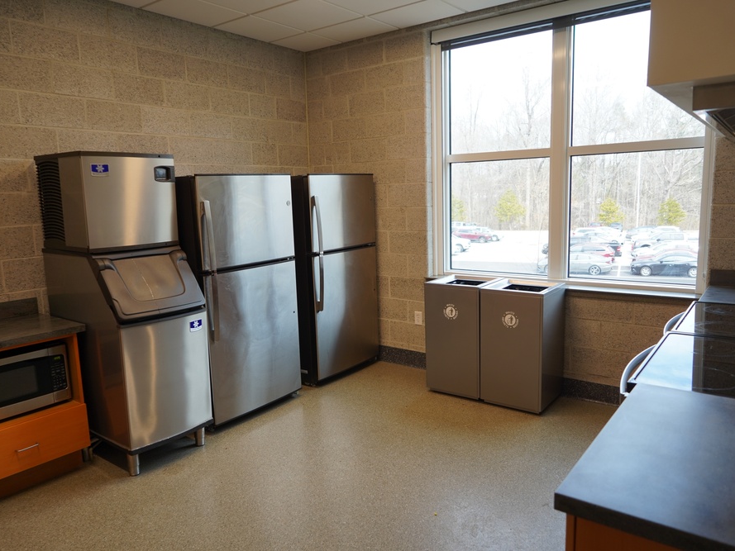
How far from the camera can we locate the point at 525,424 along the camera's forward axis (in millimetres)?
3191

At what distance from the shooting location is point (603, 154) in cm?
340

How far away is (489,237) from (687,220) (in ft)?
4.14

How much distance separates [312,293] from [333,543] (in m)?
1.92

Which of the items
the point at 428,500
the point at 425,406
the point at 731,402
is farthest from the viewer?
the point at 425,406

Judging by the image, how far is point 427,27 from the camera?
3.85 metres

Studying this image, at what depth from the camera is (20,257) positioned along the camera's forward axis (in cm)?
293

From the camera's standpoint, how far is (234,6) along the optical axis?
10.7 ft

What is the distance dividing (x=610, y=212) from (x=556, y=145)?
21.9 inches

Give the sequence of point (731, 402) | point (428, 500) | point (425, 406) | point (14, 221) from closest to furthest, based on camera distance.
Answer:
1. point (731, 402)
2. point (428, 500)
3. point (14, 221)
4. point (425, 406)

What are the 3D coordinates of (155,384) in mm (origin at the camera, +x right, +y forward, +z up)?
(-1083, 2760, -558)

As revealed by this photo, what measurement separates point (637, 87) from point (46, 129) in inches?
134

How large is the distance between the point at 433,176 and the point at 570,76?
3.76ft

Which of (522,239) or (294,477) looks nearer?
(294,477)

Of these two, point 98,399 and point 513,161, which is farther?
point 513,161

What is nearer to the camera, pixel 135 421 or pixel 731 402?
pixel 731 402

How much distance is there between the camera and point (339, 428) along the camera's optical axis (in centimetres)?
323

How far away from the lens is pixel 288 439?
312cm

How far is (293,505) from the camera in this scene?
2.46 metres

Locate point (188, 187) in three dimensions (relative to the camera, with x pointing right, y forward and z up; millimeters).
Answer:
(-1006, 3024, 496)

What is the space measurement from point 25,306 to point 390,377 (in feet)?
7.90

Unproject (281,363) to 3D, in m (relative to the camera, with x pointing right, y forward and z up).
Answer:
(-0.57, 3.55, -0.58)

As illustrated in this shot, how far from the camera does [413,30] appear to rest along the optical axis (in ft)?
12.8
